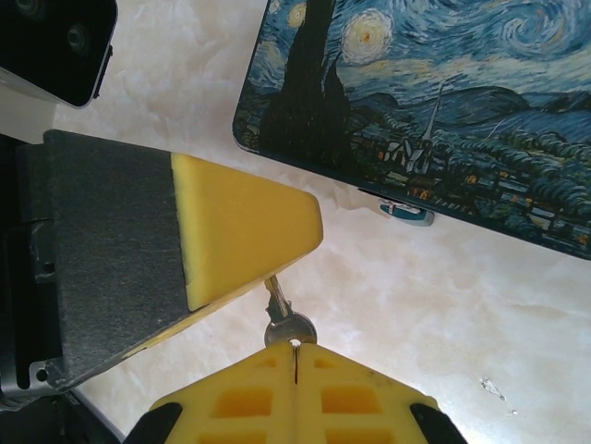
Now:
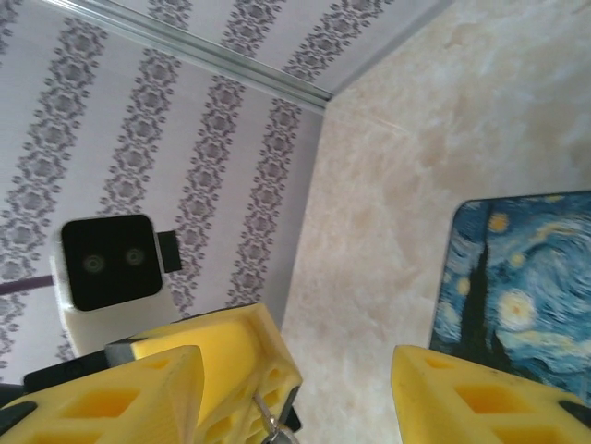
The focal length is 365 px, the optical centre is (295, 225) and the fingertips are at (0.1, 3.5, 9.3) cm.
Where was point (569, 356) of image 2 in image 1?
[422, 83]
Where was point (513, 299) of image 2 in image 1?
[365, 22]
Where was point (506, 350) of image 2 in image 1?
[345, 90]
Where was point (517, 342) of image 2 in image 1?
[361, 78]
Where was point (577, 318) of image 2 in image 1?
[443, 35]
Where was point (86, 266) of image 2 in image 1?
out of view
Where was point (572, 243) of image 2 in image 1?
out of view
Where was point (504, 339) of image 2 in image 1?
[345, 76]
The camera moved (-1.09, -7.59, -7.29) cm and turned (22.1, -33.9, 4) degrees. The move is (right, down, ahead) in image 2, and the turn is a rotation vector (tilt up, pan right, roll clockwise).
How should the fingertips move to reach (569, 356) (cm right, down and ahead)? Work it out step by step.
Same point in image 1: (422, 83)
Lens distortion: small
Corrected for the turn = (422, 83) rotated by (-22.1, 33.9, -4) degrees = (731, 181)
Disparity in y = 181 - 356 = -175 px
Pixels from centre = 181 - 225 = -44 px
Depth = (focal length * move down - pixels from centre * move ahead) / disparity = (365 * (-7.59) - (-44) * (-7.29)) / (-175) = (-2770.35 - 320.76) / (-175) = -3091.11 / (-175) = 17.7 cm
Right of the camera ~ 13.5 cm
Down from the camera ~ 6.4 cm
From the fingertips = (right, down, depth) - fingertips = (13.5, 6.4, 17.7) - (0.1, 3.5, 9.3) = (13.4, 2.9, 8.4) cm
Between the fingers? no
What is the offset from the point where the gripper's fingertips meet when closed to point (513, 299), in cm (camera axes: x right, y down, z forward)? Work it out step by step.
Same point in image 1: (365, 22)
Lens distortion: small
Corrected for the turn = (365, 22) rotated by (-22.1, 33.9, -4) degrees = (607, 135)
Disparity in y = 135 - 299 = -164 px
Pixels from centre = 135 - 225 = -90 px
Depth = (focal length * move down - pixels from centre * move ahead) / disparity = (365 * (-7.59) - (-90) * (-7.29)) / (-164) = (-2770.35 - 656.1) / (-164) = -3426.45 / (-164) = 20.9 cm
Right of the camera ~ 12.7 cm
Down from the camera ~ 4.2 cm
From the fingertips = (right, down, depth) - fingertips = (12.7, 4.2, 20.9) - (0.1, 3.5, 9.3) = (12.6, 0.7, 11.6) cm
Between the fingers? no
